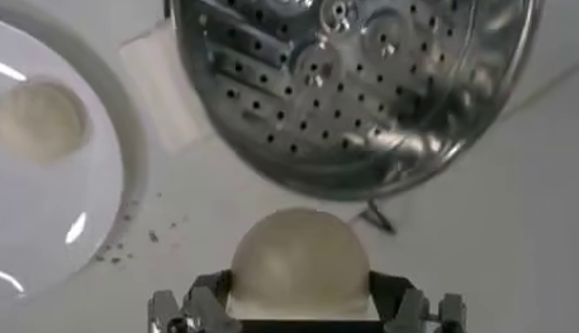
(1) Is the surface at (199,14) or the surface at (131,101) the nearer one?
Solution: the surface at (199,14)
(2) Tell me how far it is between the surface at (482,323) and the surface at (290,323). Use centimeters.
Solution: 73 centimetres
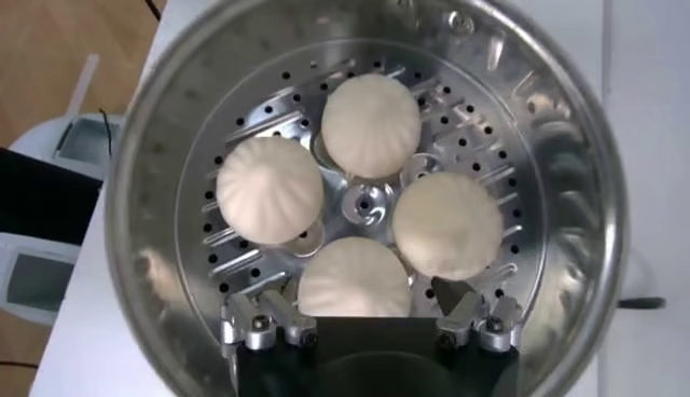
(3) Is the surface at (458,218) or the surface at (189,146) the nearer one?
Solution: the surface at (458,218)
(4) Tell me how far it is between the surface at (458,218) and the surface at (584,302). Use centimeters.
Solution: 8 centimetres
